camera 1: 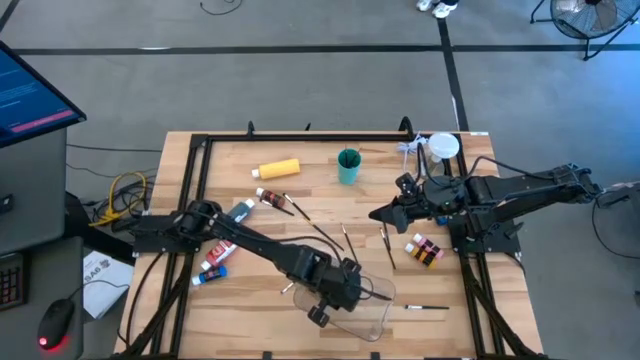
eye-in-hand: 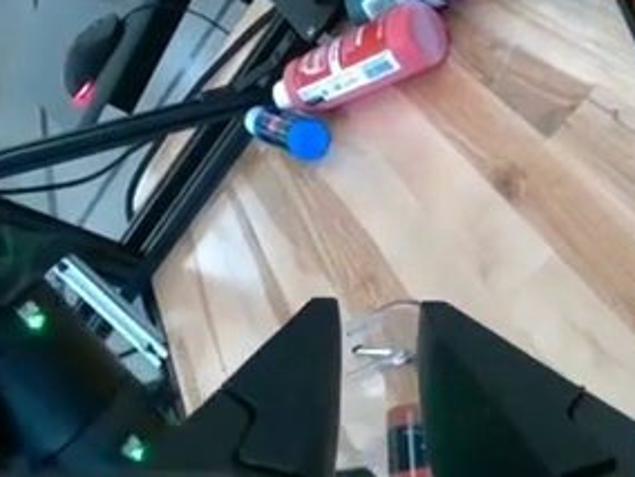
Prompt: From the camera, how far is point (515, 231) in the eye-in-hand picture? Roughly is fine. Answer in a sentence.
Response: The scene depth at point (515, 231) in the eye-in-hand picture is 430 mm.

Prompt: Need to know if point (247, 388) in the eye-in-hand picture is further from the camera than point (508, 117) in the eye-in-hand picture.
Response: no

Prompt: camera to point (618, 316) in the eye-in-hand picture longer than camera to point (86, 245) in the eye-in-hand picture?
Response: no

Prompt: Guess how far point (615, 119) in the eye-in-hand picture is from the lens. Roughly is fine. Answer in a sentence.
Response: The range from the camera to point (615, 119) in the eye-in-hand picture is 404 mm.

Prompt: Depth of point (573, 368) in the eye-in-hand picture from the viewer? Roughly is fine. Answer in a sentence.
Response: The estimated depth of point (573, 368) in the eye-in-hand picture from the camera is 375 mm.

